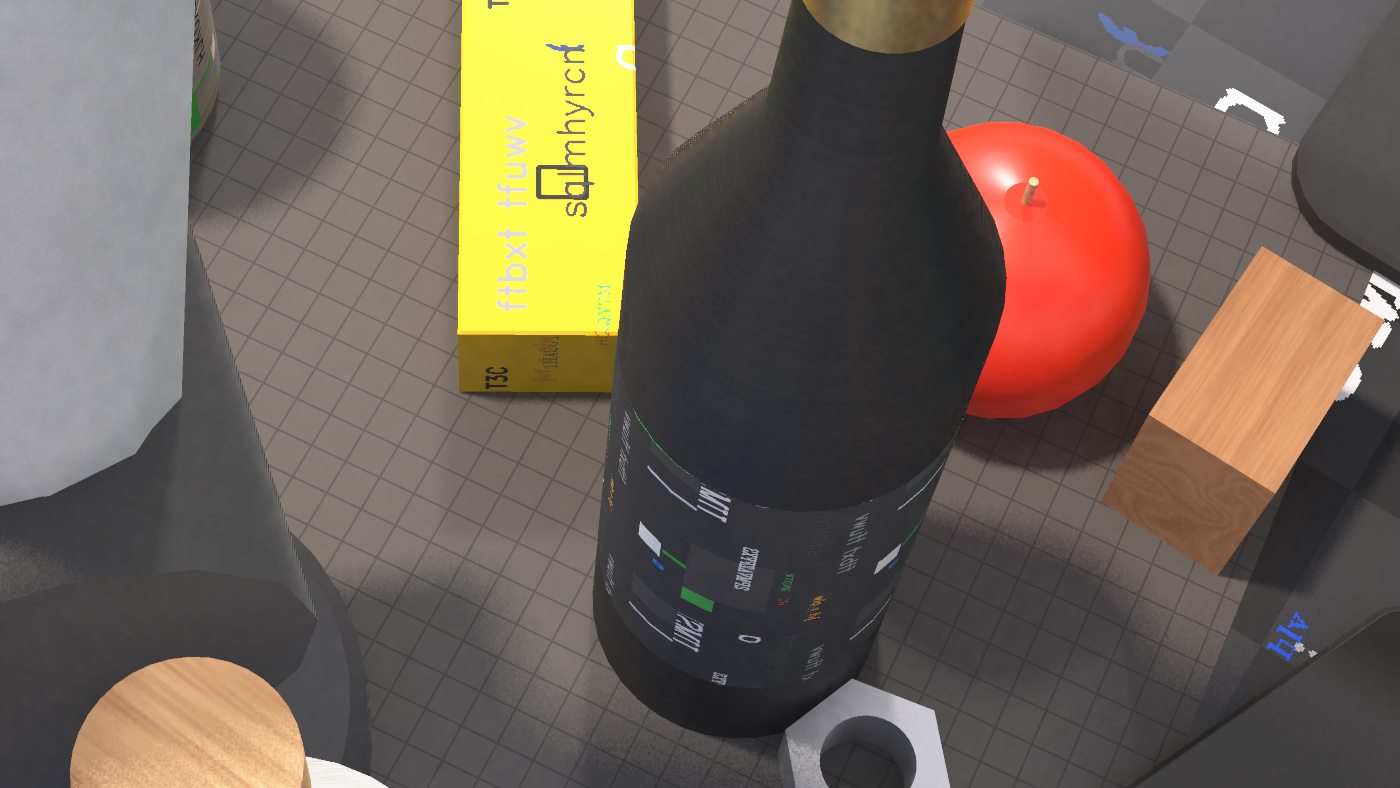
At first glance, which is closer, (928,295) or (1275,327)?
(928,295)

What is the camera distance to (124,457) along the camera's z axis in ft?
1.371

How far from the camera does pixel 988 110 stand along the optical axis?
73.6 centimetres

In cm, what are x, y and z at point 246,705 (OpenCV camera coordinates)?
(-6.0, 4.1, 32.9)

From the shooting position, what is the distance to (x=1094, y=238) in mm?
639

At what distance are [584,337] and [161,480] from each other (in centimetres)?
24.5

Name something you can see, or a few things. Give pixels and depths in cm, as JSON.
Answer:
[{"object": "block", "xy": [1241, 410], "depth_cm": 63.6}]

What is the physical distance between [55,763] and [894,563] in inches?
7.71

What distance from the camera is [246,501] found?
0.436 metres

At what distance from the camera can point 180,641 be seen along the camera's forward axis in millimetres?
439

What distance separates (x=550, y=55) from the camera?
69.1 cm

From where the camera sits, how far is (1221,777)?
2.110ft

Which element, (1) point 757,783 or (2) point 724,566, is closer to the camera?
(2) point 724,566

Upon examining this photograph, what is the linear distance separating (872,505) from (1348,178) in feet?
0.885

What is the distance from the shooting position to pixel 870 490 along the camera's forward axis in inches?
20.03

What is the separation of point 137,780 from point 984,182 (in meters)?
0.364

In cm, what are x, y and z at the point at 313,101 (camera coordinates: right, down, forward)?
(-11.1, -8.4, 72.0)

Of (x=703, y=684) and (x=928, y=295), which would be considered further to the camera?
(x=703, y=684)
